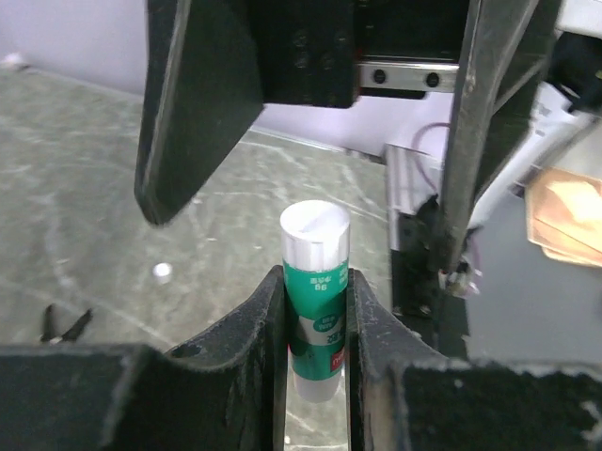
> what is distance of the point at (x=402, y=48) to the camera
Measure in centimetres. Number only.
15.2
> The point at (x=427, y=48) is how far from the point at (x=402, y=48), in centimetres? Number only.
1.0
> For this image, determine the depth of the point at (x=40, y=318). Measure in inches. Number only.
19.6
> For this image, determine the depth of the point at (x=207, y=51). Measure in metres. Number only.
0.122
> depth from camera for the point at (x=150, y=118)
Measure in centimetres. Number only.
11.0
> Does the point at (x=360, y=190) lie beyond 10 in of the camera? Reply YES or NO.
YES
